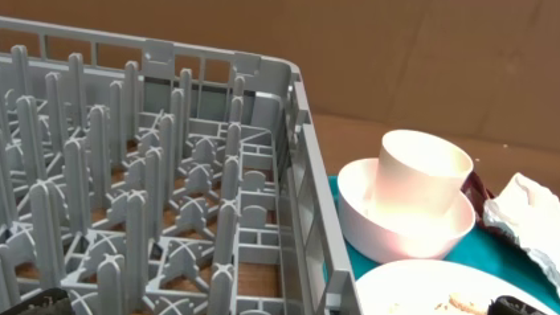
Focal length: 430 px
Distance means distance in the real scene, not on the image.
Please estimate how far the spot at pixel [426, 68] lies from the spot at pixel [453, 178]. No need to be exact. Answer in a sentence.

I get 30 centimetres.

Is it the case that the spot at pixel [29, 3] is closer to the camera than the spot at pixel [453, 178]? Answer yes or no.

no

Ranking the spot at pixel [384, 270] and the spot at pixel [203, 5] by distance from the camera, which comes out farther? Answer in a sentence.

The more distant is the spot at pixel [203, 5].

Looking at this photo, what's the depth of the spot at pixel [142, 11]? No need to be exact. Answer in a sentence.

It's 56 centimetres away.

